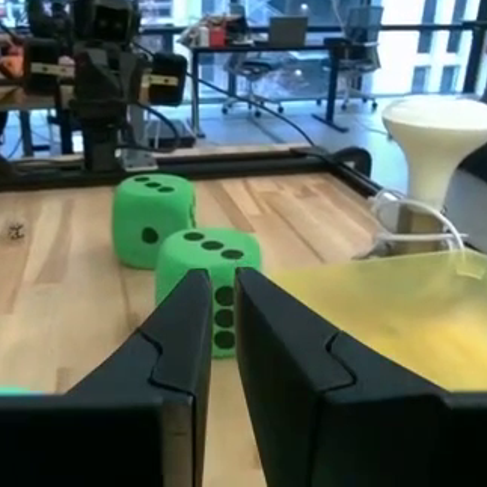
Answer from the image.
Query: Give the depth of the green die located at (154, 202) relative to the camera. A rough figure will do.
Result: The depth is 0.48 meters.
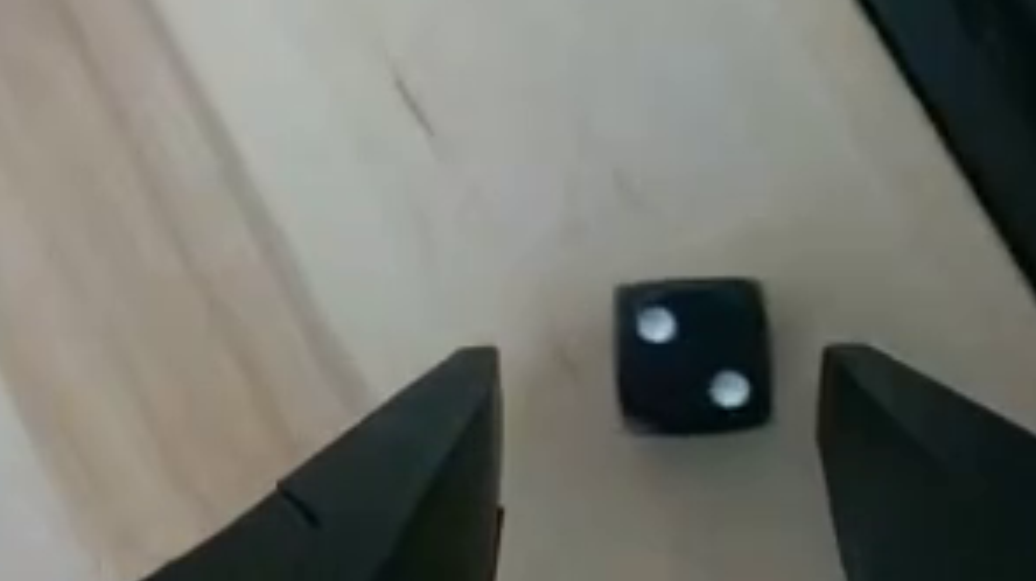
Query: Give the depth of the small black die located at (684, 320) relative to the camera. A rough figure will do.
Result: The depth is 0.11 meters.
